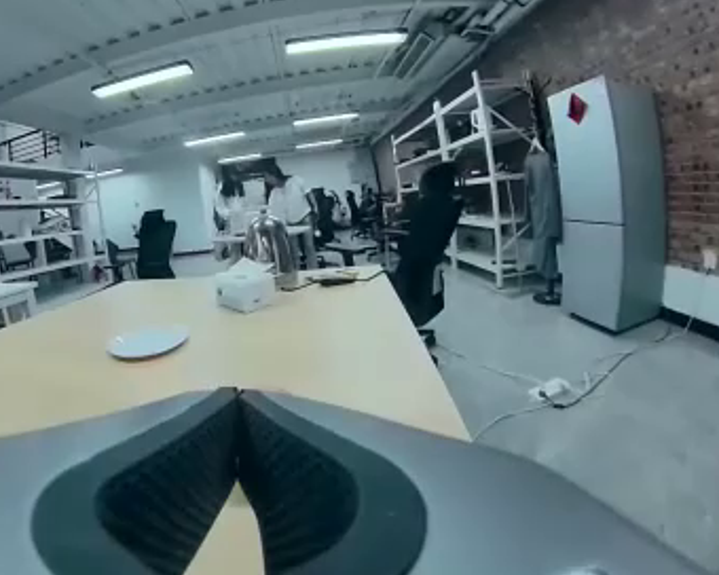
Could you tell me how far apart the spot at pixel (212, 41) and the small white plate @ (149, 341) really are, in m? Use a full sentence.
A straight line from the spot at pixel (212, 41) to the small white plate @ (149, 341) would be 3.5 m long.
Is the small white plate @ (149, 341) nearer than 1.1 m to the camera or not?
yes
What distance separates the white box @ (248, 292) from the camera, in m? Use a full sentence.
Relative to the camera, the white box @ (248, 292) sits at a depth of 0.7 m.
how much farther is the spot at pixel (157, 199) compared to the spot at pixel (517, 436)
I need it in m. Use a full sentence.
The depth of the spot at pixel (157, 199) minus the depth of the spot at pixel (517, 436) comes out to 3.2 m.
